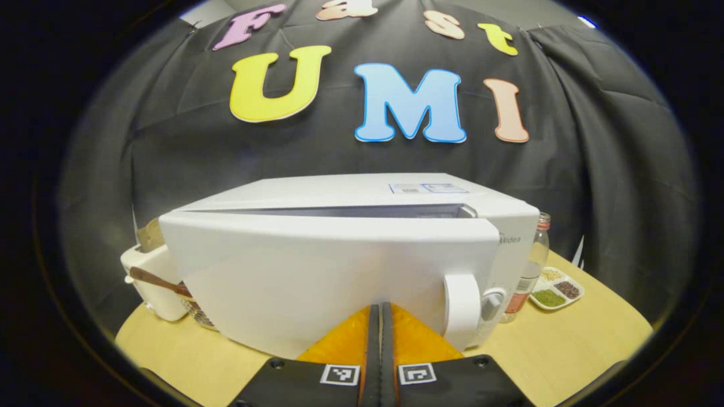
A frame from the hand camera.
- shallower of the white handle at (x=462, y=300) and the drink bottle at (x=534, y=261): The white handle.
- the white microwave at (x=353, y=197) camera range: 21.6 cm.
- lens-to-pixel (x=246, y=128) distance: 57.9 cm.
- pixel (x=315, y=54) range from camera: 56.5 cm.
